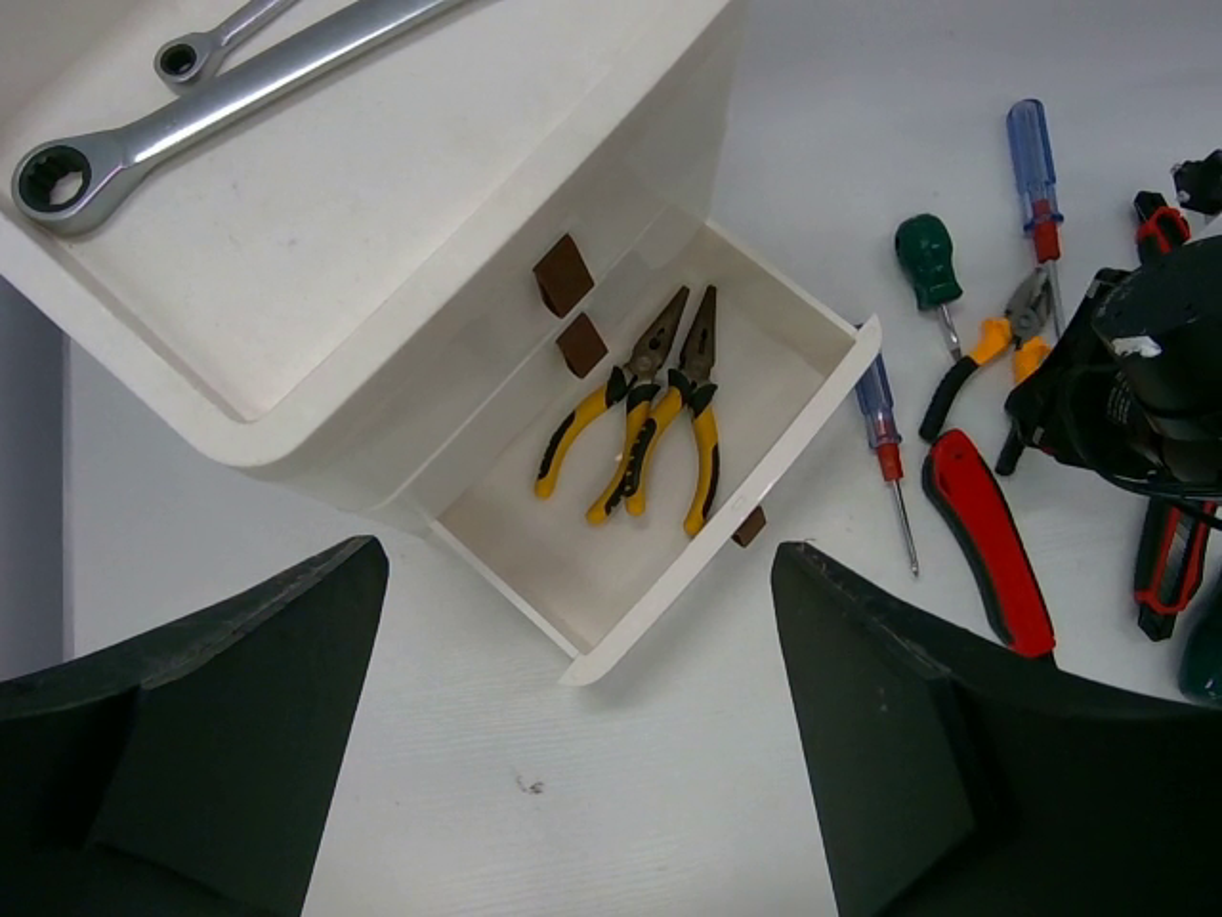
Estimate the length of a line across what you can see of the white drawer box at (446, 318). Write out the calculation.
Real size ≈ 29.4 cm
Edge pixels: (345, 70), (593, 678)
Size in the image = √((593 - 345)² + (678 - 70)²) = 657 px
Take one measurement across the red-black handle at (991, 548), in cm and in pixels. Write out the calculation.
Real size ≈ 3.2 cm
Edge pixels: (969, 559), (1019, 535)
Size in the image = √((1019 - 969)² + (559 - 535)²) = 55 px
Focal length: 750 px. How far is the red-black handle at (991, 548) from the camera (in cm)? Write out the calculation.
Distance from the camera = focal length × real size / size in the image = 750 × 3.2 / 55 = 43.6 cm
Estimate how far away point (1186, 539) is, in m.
0.446
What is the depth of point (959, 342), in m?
0.489
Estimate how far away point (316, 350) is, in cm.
25.3
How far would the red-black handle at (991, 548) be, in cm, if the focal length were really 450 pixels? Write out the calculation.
Distance from the camera = focal length × real size / size in the image = 450 × 3.2 / 55 = 26.2 cm
